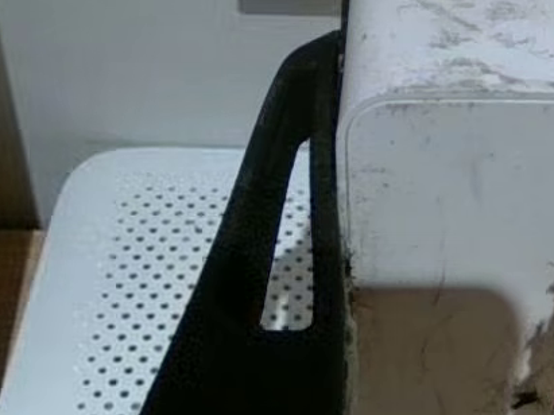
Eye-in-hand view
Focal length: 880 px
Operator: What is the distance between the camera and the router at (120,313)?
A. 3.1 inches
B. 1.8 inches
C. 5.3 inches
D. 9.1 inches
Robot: D
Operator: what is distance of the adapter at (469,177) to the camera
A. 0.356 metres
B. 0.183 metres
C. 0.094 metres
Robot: C
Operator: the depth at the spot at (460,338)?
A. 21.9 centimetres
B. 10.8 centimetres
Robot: B
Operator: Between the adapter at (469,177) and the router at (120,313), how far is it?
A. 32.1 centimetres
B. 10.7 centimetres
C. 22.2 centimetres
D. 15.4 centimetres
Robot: D
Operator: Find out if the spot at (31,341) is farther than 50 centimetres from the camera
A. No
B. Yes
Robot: A
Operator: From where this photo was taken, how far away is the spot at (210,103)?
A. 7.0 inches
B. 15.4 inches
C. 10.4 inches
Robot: C
